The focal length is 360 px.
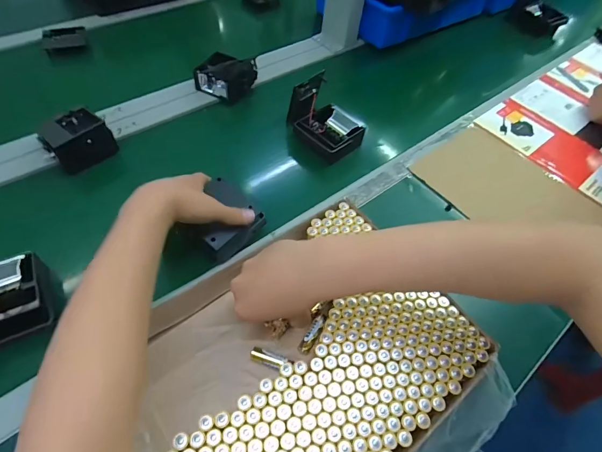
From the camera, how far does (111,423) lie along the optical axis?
234mm

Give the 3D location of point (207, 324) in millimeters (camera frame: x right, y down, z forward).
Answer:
(-113, 119, 433)

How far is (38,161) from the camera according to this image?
54.8 centimetres

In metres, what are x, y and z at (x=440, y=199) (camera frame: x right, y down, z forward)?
(0.218, -0.042, 0.559)

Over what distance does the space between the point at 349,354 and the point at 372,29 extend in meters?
0.71

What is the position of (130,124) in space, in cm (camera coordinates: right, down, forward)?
(-29.5, -17.7, 62.2)

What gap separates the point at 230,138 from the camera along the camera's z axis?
715 mm

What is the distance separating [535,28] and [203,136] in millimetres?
926

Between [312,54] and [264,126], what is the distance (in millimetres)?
245

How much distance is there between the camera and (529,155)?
2.079 feet

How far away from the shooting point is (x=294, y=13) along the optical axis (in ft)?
3.91

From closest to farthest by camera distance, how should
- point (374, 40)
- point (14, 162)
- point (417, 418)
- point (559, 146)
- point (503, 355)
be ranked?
point (417, 418) → point (14, 162) → point (559, 146) → point (503, 355) → point (374, 40)

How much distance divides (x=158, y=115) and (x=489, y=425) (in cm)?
66.9

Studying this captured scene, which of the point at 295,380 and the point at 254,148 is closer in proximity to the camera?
the point at 295,380

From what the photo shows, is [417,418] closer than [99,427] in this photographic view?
No

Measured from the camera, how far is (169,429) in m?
0.36

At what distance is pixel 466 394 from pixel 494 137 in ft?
1.60

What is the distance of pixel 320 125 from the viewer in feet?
2.07

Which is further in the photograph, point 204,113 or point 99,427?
point 204,113

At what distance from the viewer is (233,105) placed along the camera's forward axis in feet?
2.25

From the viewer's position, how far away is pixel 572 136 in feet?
2.17

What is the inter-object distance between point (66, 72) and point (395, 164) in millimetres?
751

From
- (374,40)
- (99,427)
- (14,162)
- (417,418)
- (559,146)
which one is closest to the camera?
(99,427)
